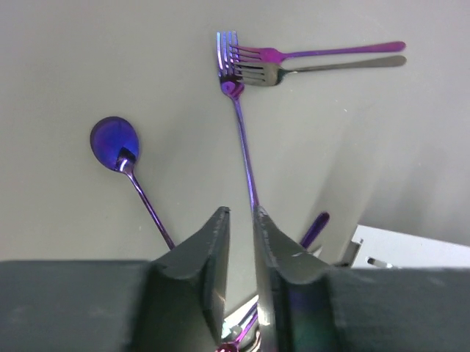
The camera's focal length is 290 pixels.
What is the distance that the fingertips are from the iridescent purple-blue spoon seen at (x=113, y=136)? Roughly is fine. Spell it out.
sixteen centimetres

